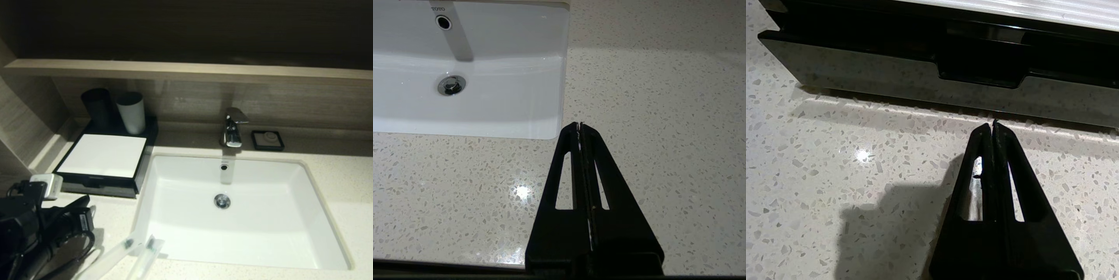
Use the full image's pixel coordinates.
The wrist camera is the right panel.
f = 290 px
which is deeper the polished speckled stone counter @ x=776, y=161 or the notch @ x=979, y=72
the polished speckled stone counter
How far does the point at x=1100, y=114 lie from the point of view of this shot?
about 6.2 inches
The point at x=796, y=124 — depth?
about 7.5 inches
